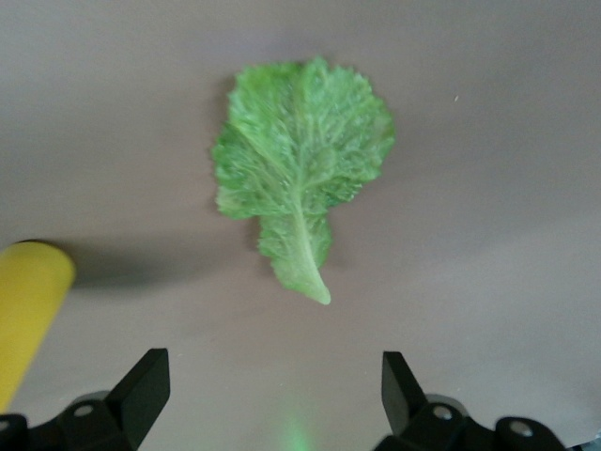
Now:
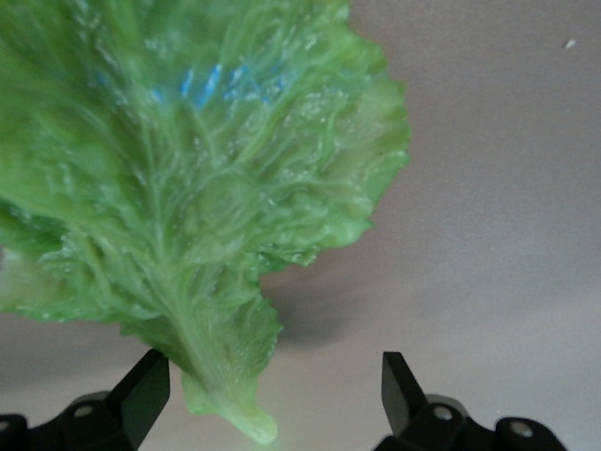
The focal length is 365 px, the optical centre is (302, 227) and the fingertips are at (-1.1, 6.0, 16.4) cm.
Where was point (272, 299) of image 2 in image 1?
[329, 223]
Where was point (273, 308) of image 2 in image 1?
[329, 229]
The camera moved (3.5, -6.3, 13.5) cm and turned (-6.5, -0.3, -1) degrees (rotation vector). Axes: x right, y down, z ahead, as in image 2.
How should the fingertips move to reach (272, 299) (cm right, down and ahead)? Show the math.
Match in image 1: (329, 223)
Lens distortion: small
Corrected for the turn = (329, 223) rotated by (6.5, 0.3, 1) degrees = (332, 182)
Disparity in y = 182 - 299 = -117 px
Pixels from centre = 182 - 227 = -45 px
Depth = (focal length · move down - pixels from centre · move ahead) / disparity = (365 · (-6.3) - (-45) · 13.5) / (-117) = (-2299.5 - (-607.5)) / (-117) = -1692 / (-117) = 14.5 cm
Right of the camera = (x - centre x) · depth / focal length = (272 - 302) · 14.5 / 365 = -1.2 cm
Down from the camera = (y - centre y) · depth / focal length = (299 - 227) · 14.5 / 365 = 2.9 cm
Offset = (right, down, depth) - fingertips = (-1.2, 2.9, 14.5) - (-1.1, 6.0, 16.4) = (-0.1, -3.1, -1.9) cm
Between the fingers? no
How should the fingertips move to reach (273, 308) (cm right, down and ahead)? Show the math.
Match in image 1: (329, 229)
Lens distortion: small
Corrected for the turn = (329, 229) rotated by (6.5, 0.3, 1) degrees = (331, 188)
Disparity in y = 188 - 308 = -120 px
Pixels from centre = 188 - 227 = -39 px
Depth = (focal length · move down - pixels from centre · move ahead) / disparity = (365 · (-6.3) - (-39) · 13.5) / (-120) = (-2299.5 - (-526.5)) / (-120) = -1773 / (-120) = 14.8 cm
Right of the camera = (x - centre x) · depth / focal length = (273 - 302) · 14.8 / 365 = -1.2 cm
Down from the camera = (y - centre y) · depth / focal length = (308 - 227) · 14.8 / 365 = 3.3 cm
Offset = (right, down, depth) - fingertips = (-1.2, 3.3, 14.8) - (-1.1, 6.0, 16.4) = (-0.1, -2.7, -1.6) cm
Between the fingers? no
